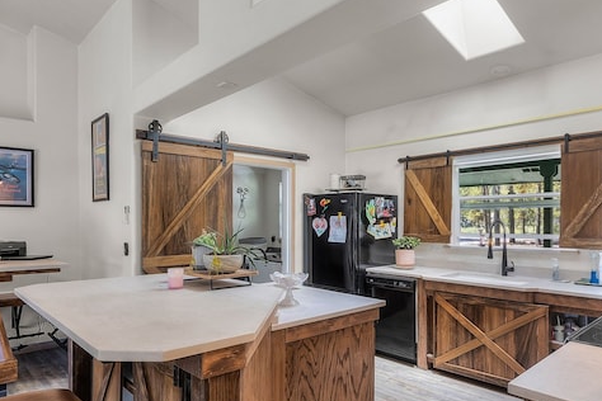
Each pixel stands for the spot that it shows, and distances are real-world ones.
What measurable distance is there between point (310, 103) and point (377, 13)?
332 centimetres

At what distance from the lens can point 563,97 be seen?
3.52 m

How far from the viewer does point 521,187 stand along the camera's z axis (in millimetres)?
3967

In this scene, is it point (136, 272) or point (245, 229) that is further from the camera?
point (245, 229)

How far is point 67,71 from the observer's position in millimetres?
4748

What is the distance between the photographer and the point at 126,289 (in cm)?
242

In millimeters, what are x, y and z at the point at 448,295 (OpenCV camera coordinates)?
(1309, 838, 3530)

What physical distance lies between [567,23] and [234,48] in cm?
252

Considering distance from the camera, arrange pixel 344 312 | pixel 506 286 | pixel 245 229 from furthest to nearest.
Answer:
pixel 245 229
pixel 506 286
pixel 344 312

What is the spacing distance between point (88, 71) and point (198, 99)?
2121mm

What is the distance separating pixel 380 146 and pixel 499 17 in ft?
6.17

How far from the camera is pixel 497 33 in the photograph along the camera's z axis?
3.56m

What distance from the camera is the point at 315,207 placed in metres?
4.70

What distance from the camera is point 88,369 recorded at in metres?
2.38

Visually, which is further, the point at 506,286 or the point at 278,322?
the point at 506,286

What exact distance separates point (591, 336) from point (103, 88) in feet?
14.5

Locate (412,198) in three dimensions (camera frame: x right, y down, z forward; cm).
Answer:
(126, -2, 459)

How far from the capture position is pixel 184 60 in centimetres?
291

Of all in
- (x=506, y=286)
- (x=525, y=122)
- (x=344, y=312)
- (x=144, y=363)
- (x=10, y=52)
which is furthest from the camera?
(x=10, y=52)

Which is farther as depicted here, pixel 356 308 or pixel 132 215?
pixel 132 215

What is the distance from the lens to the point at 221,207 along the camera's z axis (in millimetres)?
4224

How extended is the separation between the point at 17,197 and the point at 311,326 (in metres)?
3.85

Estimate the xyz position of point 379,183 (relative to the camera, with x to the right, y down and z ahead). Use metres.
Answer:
(0.96, -0.20, 4.98)
